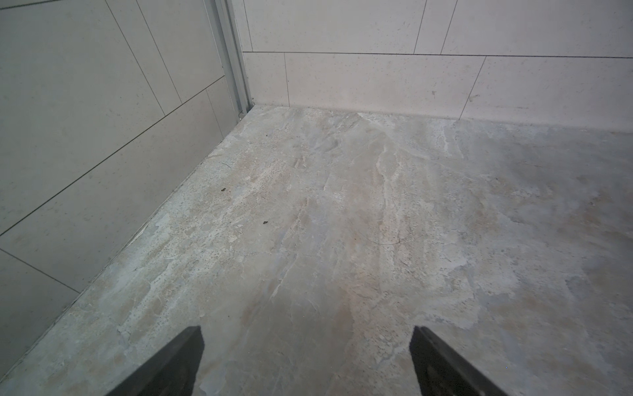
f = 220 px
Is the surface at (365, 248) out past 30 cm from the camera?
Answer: Nope
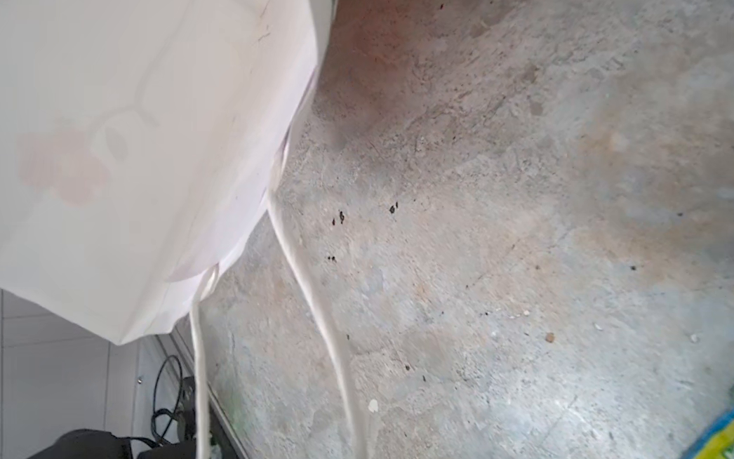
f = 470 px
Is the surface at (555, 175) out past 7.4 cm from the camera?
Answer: Yep
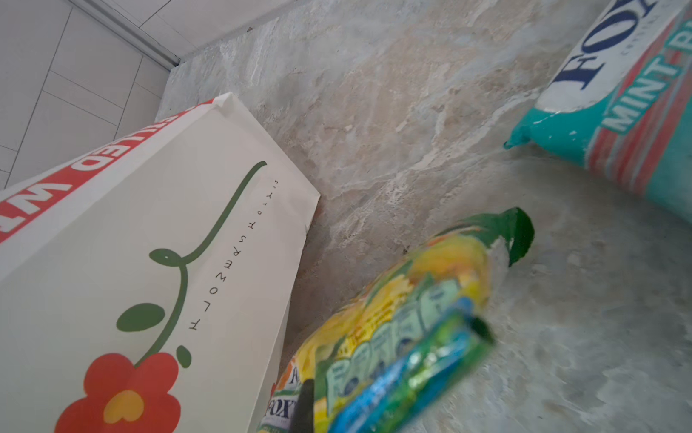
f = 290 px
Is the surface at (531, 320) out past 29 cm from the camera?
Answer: Nope
